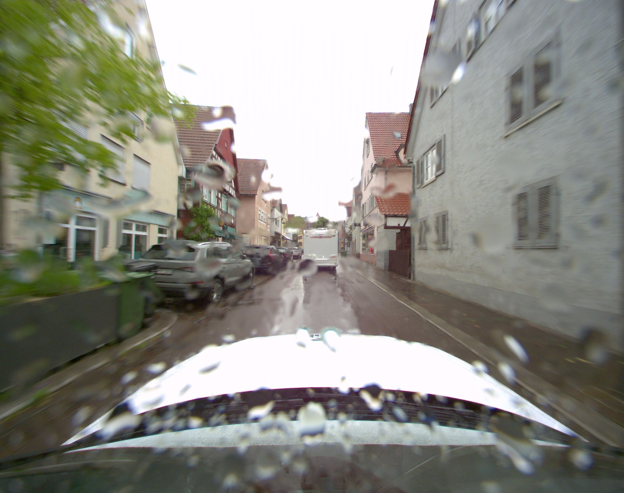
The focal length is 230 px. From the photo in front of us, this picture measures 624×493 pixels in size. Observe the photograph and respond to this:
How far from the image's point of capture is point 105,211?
8.31 meters

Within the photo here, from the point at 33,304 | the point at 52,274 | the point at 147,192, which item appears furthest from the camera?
the point at 147,192

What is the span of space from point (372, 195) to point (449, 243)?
1349cm

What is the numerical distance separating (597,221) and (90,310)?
7.36m

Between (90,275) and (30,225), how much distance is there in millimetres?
5007

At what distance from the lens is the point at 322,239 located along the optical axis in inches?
580

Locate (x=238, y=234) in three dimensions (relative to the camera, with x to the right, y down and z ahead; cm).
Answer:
(-768, -101, 2290)

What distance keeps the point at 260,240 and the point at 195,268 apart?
25.0m

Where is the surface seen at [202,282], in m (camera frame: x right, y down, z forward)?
(-2.73, 0.88, 5.59)

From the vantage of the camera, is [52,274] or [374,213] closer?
[52,274]

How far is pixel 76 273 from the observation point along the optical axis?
301cm

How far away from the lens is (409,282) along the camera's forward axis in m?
9.28

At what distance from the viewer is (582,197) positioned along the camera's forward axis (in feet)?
12.1

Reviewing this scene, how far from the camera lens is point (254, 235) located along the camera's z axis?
27.2m

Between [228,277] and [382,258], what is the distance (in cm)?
1186

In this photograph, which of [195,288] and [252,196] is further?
[252,196]

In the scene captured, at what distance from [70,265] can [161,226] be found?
34.2 ft

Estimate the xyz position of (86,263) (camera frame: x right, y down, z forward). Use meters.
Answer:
(-3.11, 0.25, 3.16)

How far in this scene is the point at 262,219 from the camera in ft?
103

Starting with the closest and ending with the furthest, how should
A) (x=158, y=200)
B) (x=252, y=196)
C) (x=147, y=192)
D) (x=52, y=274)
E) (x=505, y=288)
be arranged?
1. (x=52, y=274)
2. (x=505, y=288)
3. (x=147, y=192)
4. (x=158, y=200)
5. (x=252, y=196)

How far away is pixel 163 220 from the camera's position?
12.0m

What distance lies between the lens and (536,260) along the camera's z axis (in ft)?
14.5
